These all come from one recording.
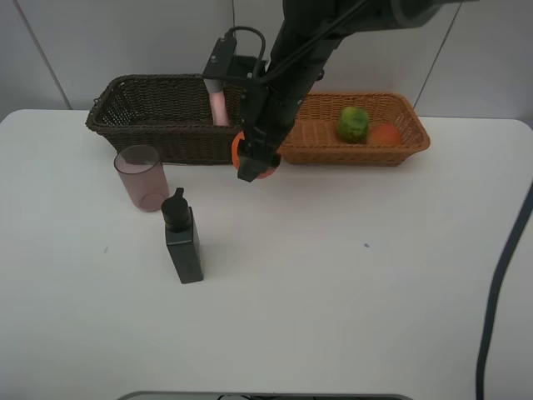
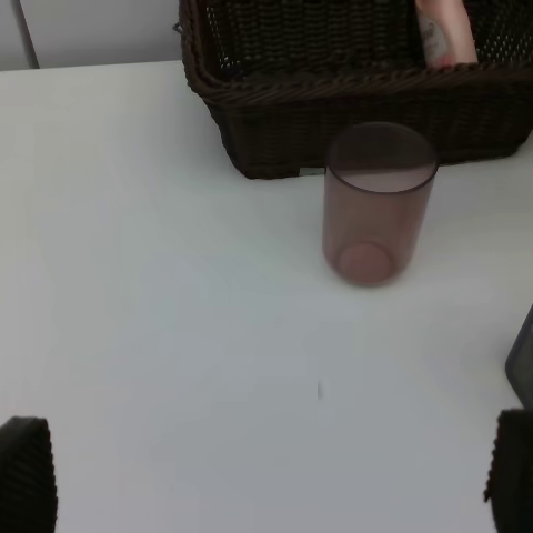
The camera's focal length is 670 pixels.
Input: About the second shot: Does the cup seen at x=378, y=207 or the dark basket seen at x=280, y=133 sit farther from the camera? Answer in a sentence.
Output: The dark basket is more distant.
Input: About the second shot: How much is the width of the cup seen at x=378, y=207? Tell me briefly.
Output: Around 0.064 meters, I'd say.
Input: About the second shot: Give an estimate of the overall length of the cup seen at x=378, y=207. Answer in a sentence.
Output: It measures roughly 0.113 meters.
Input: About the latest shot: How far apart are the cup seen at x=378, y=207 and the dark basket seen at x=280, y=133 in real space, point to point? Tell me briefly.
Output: Approximately 0.131 meters.
